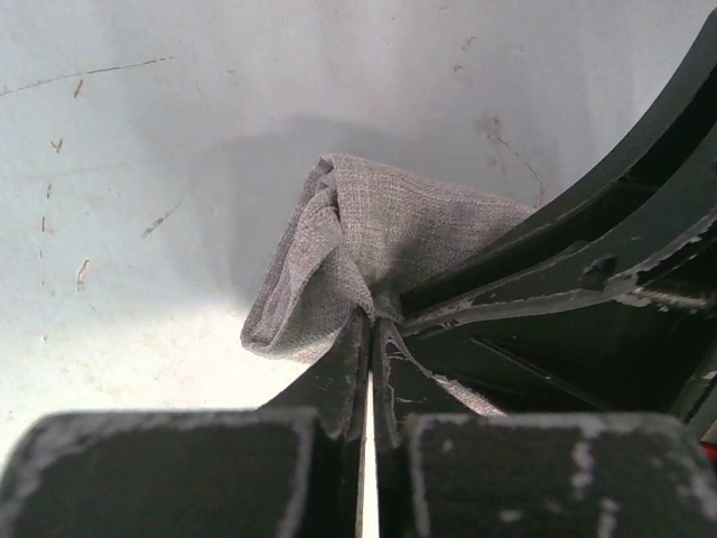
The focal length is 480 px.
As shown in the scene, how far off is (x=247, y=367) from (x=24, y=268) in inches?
3.23

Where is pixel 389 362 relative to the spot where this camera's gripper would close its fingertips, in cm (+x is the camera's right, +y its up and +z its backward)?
(0.2, -0.1, 4.8)

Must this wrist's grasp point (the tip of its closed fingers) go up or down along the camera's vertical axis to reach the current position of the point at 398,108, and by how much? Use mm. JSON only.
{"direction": "up", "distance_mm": 75}

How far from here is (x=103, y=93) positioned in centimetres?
15.6

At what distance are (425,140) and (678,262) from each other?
0.105 meters

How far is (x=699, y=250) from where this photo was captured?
7.8 centimetres

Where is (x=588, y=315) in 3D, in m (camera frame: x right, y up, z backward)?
(0.055, -0.011, -0.112)

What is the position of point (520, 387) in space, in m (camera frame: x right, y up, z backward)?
(0.047, -0.034, -0.137)

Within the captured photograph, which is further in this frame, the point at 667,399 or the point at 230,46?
the point at 230,46

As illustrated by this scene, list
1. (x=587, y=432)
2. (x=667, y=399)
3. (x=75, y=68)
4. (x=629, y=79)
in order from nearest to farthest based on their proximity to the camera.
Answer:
1. (x=587, y=432)
2. (x=667, y=399)
3. (x=75, y=68)
4. (x=629, y=79)

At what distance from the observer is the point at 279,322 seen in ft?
0.457

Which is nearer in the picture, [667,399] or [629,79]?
[667,399]

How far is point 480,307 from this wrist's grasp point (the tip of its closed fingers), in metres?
0.037

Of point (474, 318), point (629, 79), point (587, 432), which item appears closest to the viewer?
point (587, 432)

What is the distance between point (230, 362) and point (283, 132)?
3.41 inches

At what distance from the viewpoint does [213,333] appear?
0.590 feet

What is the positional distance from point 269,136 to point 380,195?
0.047 metres

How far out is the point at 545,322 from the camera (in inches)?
4.70

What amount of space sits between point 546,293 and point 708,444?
0.166 feet

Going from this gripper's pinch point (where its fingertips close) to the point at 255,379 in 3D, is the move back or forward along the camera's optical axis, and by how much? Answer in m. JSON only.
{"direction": "forward", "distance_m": 0.037}

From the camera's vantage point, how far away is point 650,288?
8.9cm

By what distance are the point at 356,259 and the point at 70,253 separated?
10.0 centimetres

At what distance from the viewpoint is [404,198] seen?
0.150 m

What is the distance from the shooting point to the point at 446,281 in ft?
0.487

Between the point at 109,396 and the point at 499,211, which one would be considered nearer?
the point at 499,211

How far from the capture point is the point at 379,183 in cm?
14.7

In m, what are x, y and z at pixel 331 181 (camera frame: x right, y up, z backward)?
(-0.008, 0.027, -0.148)
